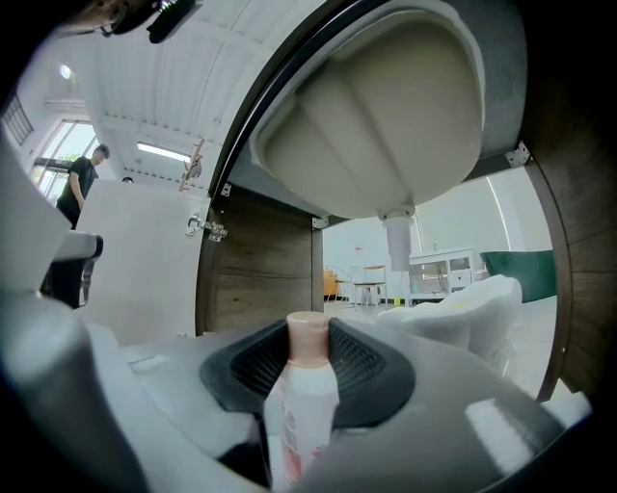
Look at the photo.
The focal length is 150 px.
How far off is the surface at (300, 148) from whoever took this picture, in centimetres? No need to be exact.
20 cm
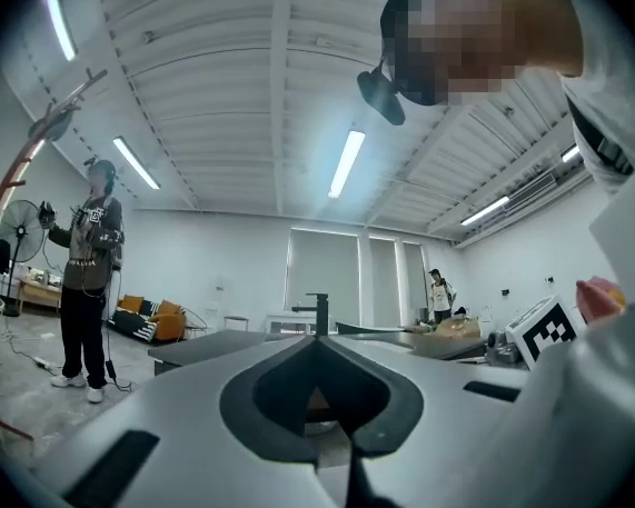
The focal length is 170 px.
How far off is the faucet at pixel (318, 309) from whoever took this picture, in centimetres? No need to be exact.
66 cm
